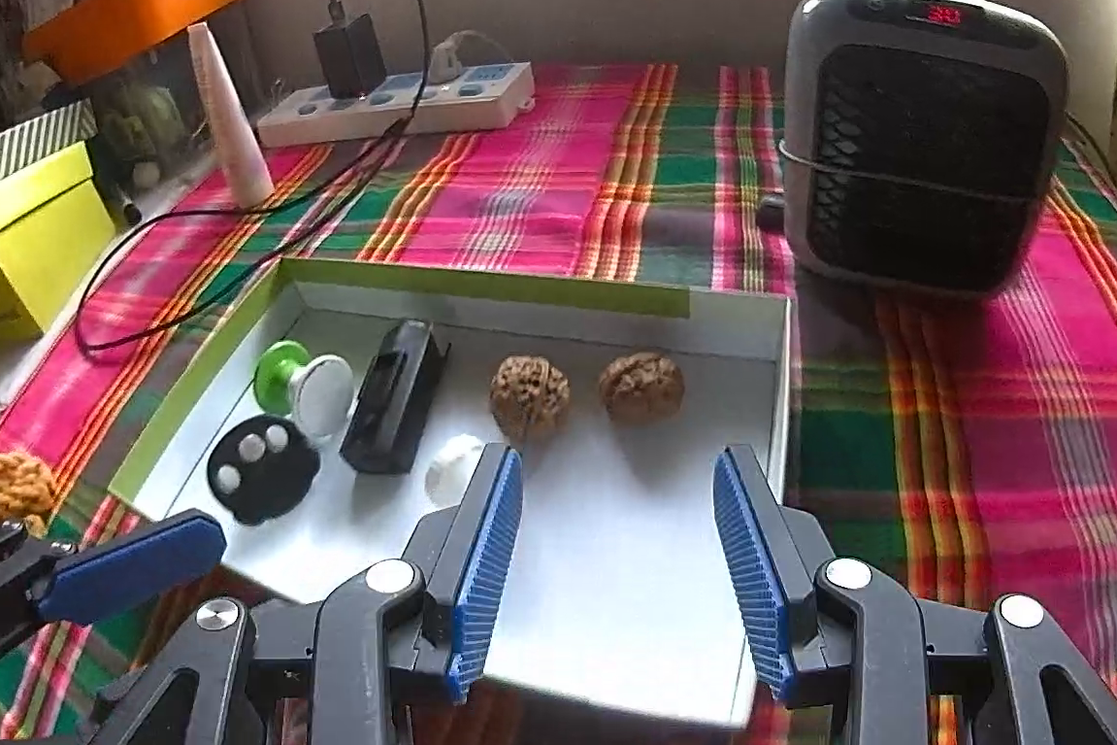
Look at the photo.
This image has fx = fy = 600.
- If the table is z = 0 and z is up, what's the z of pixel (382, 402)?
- 0.021m
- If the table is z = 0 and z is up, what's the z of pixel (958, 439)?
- 0.000m
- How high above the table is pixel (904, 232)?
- 0.041m
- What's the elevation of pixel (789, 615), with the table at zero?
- 0.099m
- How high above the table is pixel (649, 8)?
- 0.039m
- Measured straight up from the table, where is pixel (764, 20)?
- 0.028m
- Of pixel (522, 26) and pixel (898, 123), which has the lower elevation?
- pixel (522, 26)
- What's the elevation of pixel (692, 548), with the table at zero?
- 0.000m
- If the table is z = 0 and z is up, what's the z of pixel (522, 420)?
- 0.019m
